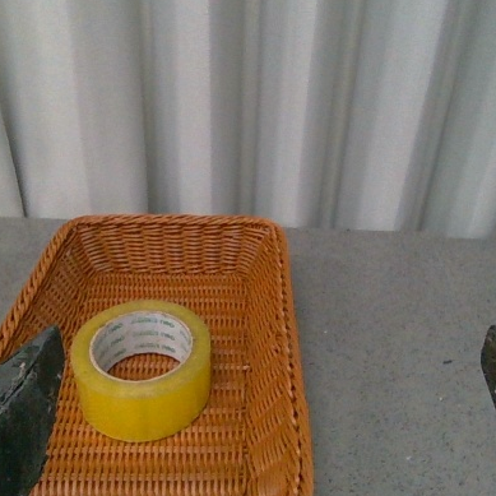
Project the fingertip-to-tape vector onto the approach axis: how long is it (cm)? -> around 17.3 centimetres
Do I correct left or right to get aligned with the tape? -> left
